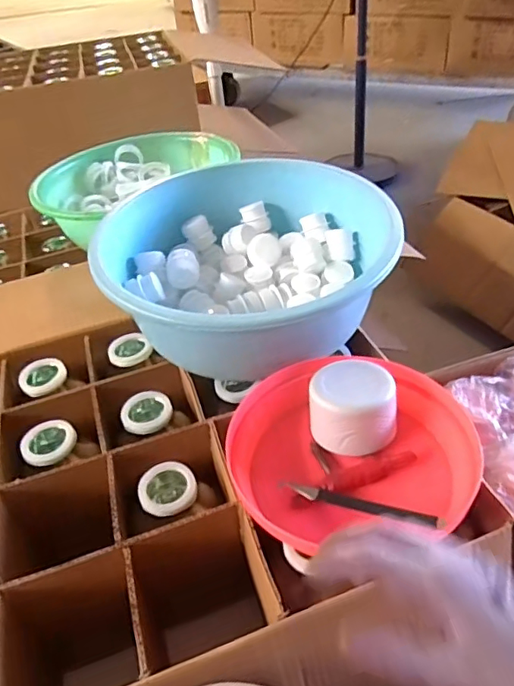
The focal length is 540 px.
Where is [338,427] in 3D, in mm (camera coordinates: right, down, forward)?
(79, 82, 527)

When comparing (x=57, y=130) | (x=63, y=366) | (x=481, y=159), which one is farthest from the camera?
(x=481, y=159)

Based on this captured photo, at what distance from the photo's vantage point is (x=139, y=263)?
2.395 ft

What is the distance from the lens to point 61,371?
2.308ft

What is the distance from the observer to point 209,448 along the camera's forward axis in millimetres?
607

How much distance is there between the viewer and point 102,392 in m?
0.66

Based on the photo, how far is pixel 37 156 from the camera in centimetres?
122.9

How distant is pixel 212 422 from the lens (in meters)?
0.60

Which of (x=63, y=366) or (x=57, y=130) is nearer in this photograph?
(x=63, y=366)

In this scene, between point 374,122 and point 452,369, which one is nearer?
point 452,369

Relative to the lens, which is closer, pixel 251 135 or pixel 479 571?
pixel 479 571

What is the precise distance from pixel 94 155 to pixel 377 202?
2.002 feet

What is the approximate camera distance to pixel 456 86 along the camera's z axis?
2.45 m

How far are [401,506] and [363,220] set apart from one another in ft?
1.28

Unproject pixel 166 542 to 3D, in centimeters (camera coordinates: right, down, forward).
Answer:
(-8.5, 18.6, 50.9)

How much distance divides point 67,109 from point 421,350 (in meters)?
0.96

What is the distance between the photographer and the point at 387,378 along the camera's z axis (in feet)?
1.78

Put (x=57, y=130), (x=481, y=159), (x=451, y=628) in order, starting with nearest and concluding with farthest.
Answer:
(x=451, y=628) < (x=57, y=130) < (x=481, y=159)

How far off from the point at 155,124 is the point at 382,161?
1189 millimetres

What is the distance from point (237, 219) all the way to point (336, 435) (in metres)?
0.40

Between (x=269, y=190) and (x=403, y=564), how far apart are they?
0.61 m

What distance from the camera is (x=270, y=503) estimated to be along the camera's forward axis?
510 mm

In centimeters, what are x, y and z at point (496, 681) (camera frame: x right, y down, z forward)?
(11.2, 15.9, 25.5)
